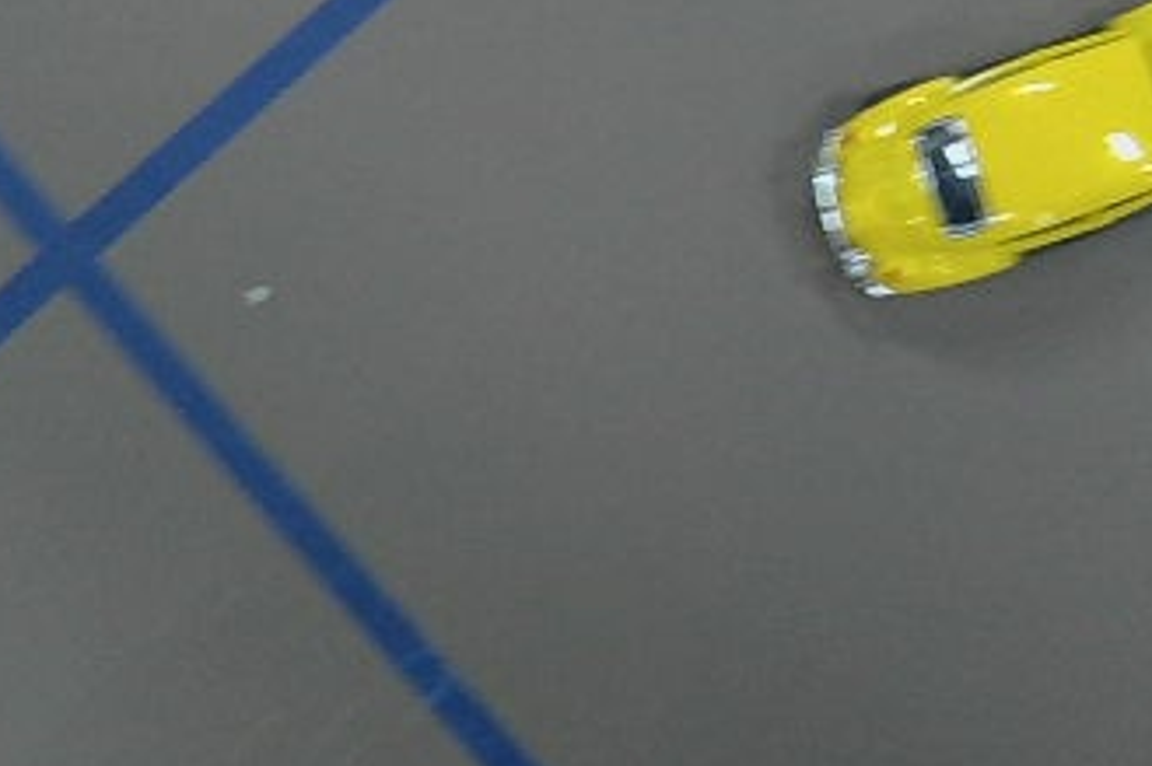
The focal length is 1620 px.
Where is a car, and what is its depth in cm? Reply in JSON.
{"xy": [961, 173], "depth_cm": 35.9}
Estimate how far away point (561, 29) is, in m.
0.373
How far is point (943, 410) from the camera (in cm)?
37.6
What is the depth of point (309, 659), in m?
0.370
